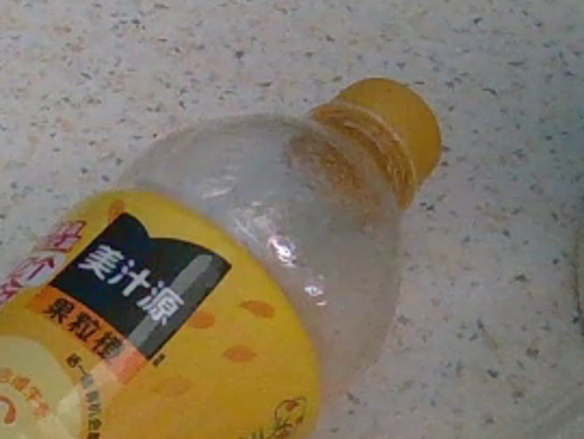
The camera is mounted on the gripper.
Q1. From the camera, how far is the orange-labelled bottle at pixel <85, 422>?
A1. Approximately 11.9 cm

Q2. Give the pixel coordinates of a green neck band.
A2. Not in this picture

